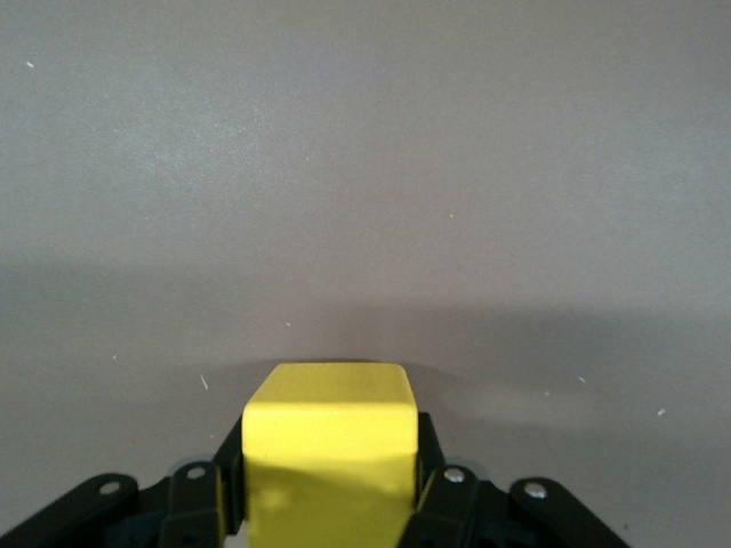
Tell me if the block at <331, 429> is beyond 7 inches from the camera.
No.
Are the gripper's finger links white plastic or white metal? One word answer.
Black
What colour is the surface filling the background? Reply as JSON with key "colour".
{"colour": "grey"}
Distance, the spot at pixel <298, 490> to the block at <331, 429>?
About 0.8 inches.
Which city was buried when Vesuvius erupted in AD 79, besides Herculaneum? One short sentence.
Pompeii was buried by the eruption.
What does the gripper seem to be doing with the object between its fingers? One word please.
Grasping
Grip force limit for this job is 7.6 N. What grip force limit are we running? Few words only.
7.6 N
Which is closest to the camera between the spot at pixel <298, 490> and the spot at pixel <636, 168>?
The spot at pixel <298, 490>.
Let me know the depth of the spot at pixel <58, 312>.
About 7.1 inches.
